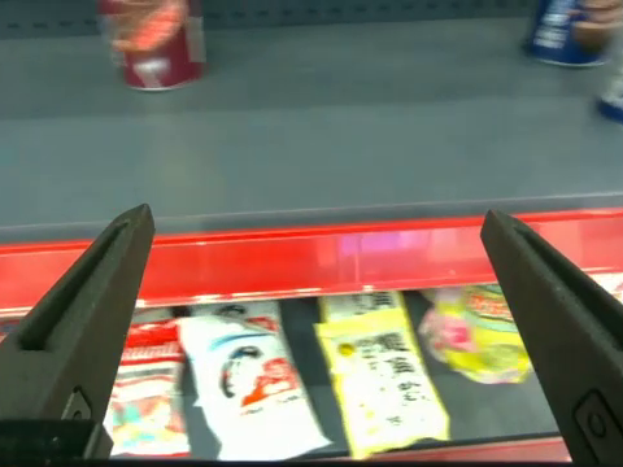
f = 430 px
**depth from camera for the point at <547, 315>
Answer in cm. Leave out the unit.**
10.0

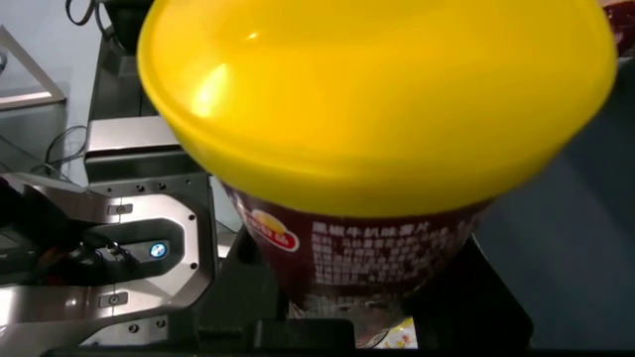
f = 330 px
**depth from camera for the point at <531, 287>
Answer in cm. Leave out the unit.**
21.0

